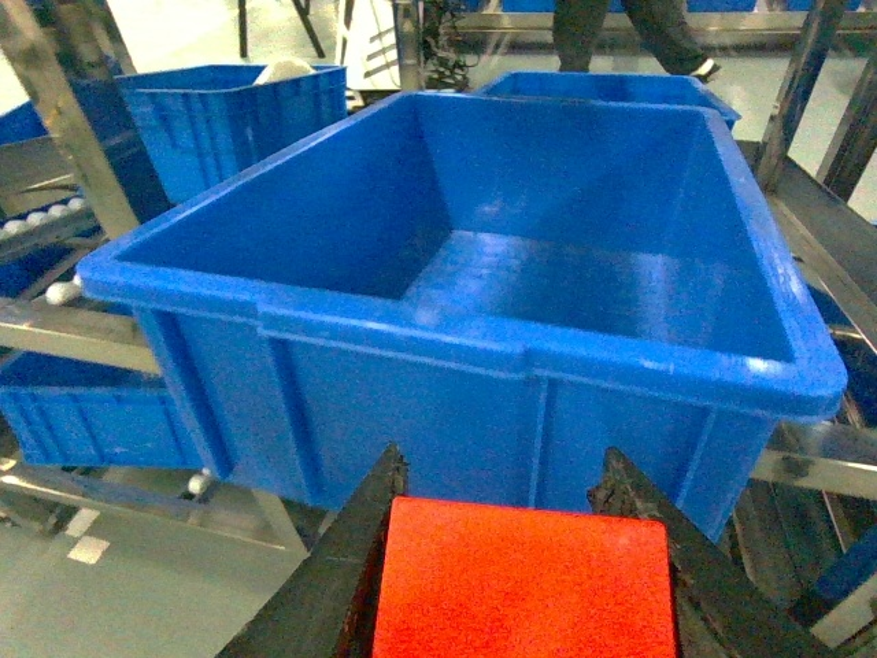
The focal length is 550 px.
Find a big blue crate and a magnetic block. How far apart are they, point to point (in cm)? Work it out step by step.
Big blue crate: pixel (466, 262), depth ≈ 65.5 cm
Magnetic block: pixel (528, 583), depth ≈ 6.4 cm
Gap in the image plane ≈ 11.9 cm
Depth gap = 65.5 - 6.4 = 59.1 cm
Total distance = sqrt(gap in the image plane^2 + depth gap^2) = sqrt(11.9^2 + 59.1^2) = 60.3 cm
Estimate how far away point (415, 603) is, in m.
0.06
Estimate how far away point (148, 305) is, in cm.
26.4
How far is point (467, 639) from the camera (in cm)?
6.0
